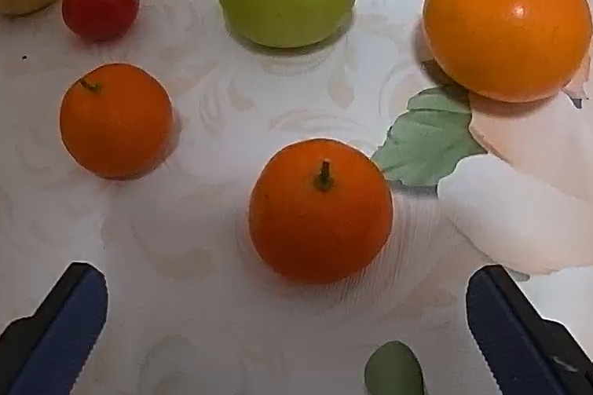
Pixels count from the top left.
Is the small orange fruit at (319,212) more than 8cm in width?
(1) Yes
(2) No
2
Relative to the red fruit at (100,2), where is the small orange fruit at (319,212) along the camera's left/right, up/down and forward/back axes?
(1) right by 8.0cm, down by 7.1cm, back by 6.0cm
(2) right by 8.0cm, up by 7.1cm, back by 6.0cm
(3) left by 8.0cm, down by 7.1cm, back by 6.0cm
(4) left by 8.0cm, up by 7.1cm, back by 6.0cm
1
